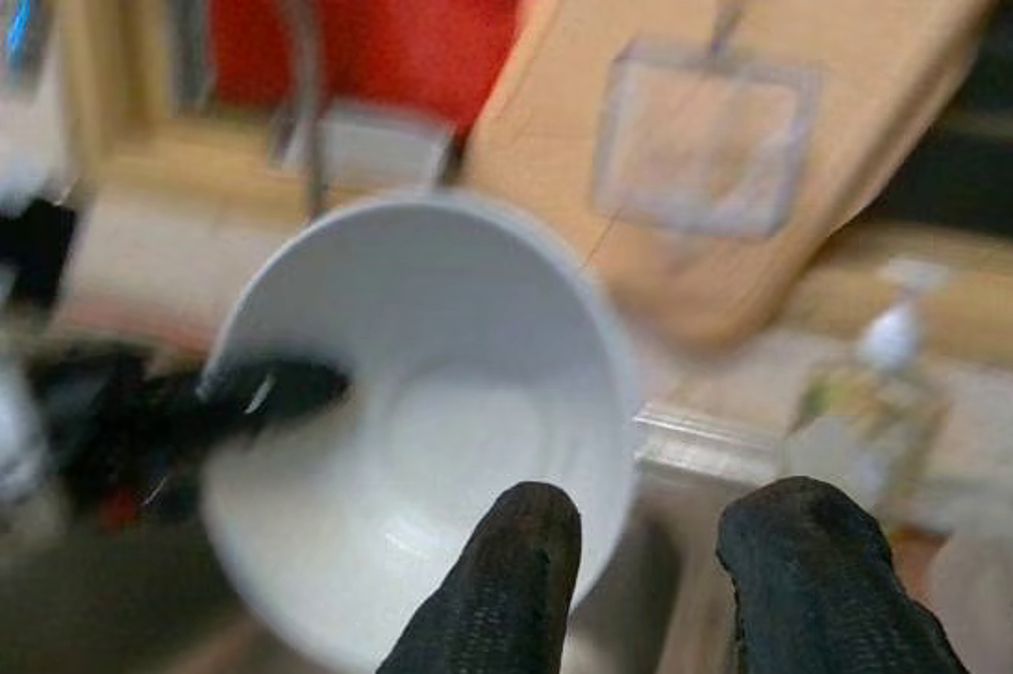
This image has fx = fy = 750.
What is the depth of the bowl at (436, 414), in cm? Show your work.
Physical size ≈ 17.1 cm
Edge pixels: (205, 497), (627, 346)
Size in pixels = √((627 - 205)² + (497 - 346)²) = 448 px
Depth = focal length × physical size / size in pixels = 750 × 17.1 / 448 = 28.6 cm
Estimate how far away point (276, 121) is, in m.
0.66
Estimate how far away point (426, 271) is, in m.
0.29
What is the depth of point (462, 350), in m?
0.32
